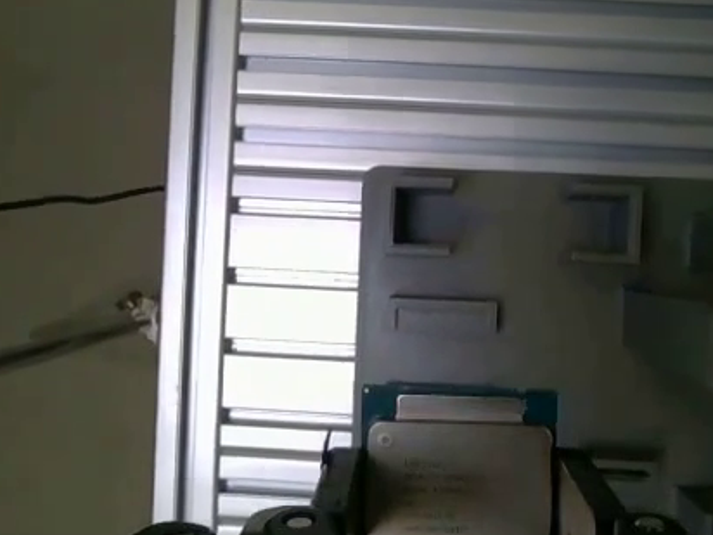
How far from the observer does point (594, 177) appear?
0.364 meters

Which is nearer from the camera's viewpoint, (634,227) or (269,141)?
(634,227)

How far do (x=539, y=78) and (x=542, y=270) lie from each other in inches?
4.18

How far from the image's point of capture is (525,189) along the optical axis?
0.366 meters

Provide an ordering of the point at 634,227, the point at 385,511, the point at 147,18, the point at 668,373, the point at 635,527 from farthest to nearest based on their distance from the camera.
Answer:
the point at 147,18 > the point at 668,373 > the point at 634,227 > the point at 385,511 > the point at 635,527

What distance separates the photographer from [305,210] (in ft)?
1.265

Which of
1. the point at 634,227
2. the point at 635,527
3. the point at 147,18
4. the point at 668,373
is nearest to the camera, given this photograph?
the point at 635,527

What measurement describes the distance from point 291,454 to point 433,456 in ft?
0.814

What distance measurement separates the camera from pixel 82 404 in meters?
1.259

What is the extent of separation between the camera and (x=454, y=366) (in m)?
0.371

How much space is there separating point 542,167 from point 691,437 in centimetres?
16.9

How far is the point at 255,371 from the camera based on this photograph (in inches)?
15.37

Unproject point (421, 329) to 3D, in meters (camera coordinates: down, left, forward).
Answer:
(0.033, -0.035, 0.361)

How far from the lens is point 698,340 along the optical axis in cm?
24.3

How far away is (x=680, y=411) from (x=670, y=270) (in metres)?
0.077

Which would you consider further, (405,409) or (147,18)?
(147,18)

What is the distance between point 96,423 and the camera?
1.256 meters

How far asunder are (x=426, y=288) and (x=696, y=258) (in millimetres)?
144

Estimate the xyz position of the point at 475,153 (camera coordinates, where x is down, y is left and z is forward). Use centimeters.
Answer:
(-6.3, -6.6, 37.5)

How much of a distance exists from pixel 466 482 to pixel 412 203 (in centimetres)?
23.3

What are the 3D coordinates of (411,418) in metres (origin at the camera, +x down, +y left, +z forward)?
(0.035, -0.013, 0.159)

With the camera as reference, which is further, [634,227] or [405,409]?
[634,227]

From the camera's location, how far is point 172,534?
0.111m
